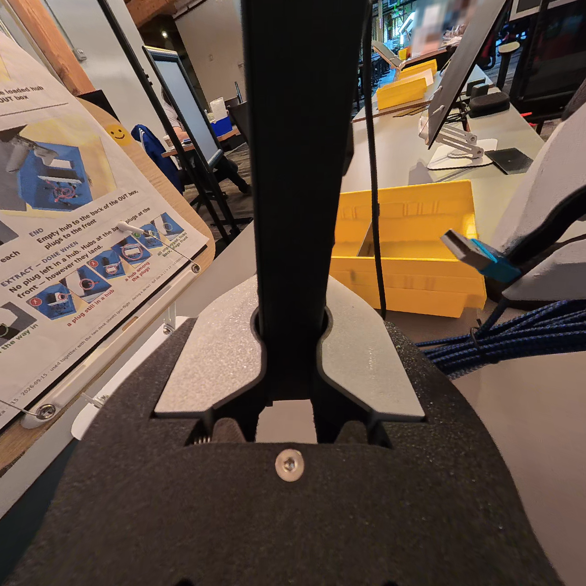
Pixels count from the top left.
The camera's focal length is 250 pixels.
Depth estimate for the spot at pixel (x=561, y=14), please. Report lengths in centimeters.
119.3

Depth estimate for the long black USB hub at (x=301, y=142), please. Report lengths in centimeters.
5.1

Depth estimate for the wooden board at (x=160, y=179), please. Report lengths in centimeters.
32.6

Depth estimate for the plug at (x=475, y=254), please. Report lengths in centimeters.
8.0

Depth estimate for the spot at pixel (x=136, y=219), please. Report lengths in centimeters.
29.4

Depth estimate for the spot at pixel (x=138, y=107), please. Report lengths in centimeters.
431.7

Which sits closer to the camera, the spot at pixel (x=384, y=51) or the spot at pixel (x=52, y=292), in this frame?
spot at pixel (x=52, y=292)

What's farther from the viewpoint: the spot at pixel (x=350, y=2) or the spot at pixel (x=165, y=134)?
spot at pixel (x=165, y=134)

